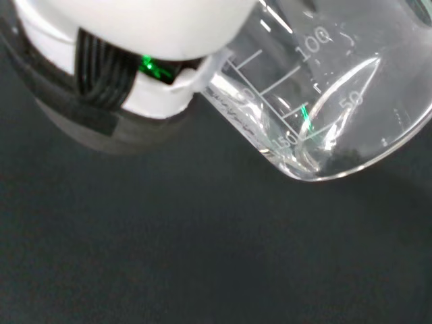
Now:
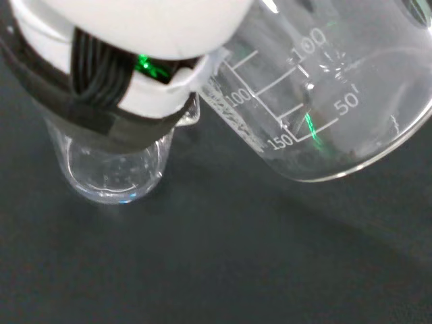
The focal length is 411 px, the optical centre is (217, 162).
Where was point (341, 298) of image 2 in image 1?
[338, 223]
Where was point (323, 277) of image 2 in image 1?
[319, 201]
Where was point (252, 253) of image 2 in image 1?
[241, 176]
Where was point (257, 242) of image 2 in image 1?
[247, 164]
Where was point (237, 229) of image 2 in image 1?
[225, 150]
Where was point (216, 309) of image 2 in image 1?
[200, 233]
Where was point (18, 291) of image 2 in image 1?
out of view
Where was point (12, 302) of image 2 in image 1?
out of view
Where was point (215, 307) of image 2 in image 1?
[200, 231]
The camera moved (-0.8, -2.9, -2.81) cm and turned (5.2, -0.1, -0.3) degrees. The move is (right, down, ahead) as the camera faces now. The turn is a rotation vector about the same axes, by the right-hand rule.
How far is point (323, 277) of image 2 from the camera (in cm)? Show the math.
In image 1: (319, 201)
Lens distortion: small
With the camera's turn undone = (319, 201) rotated by (-5.2, 0.1, 0.3) degrees = (321, 240)
Disparity in y = 240 - 277 = -37 px
Pixels from centre = 240 - 162 = 78 px
Depth = (focal length × move down - pixels from centre × move ahead) / disparity = (411 × (-2.9) - 78 × (-2.81)) / (-37) = (-1191.9 - (-219.18)) / (-37) = -972.72 / (-37) = 26.3 cm
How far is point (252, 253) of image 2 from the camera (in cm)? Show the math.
In image 1: (241, 176)
Lens distortion: small
With the camera's turn undone = (241, 176) rotated by (-5.2, 0.1, 0.3) degrees = (242, 214)
Disparity in y = 214 - 253 = -39 px
Pixels from centre = 214 - 162 = 52 px
Depth = (focal length × move down - pixels from centre × move ahead) / disparity = (411 × (-2.9) - 52 × (-2.81)) / (-39) = (-1191.9 - (-146.12)) / (-39) = -1045.78 / (-39) = 26.8 cm
